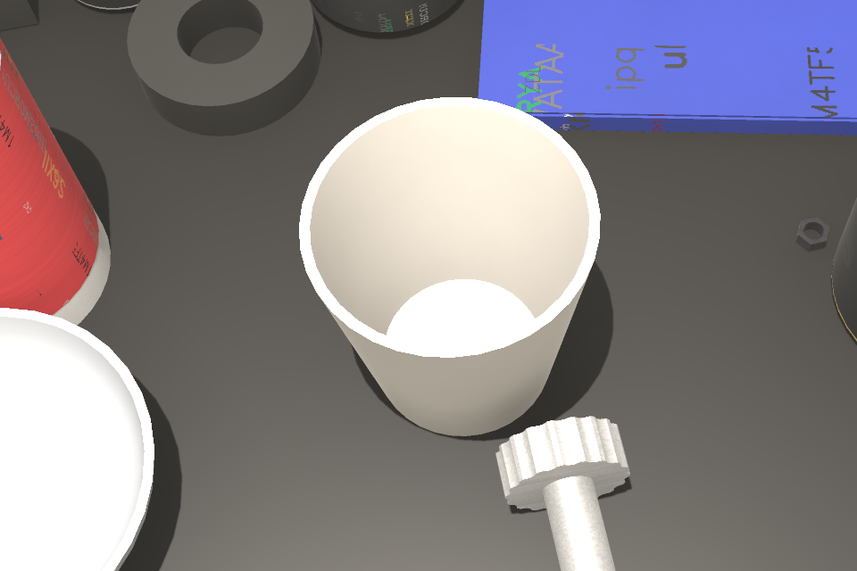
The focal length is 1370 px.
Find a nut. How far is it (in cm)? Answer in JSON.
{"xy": [816, 227], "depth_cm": 46.8}
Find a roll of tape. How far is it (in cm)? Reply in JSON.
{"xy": [232, 84], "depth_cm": 49.2}
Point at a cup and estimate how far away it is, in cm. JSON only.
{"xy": [453, 255], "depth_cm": 45.5}
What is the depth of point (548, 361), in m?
0.409
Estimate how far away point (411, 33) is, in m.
0.522
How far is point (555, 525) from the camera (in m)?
0.404
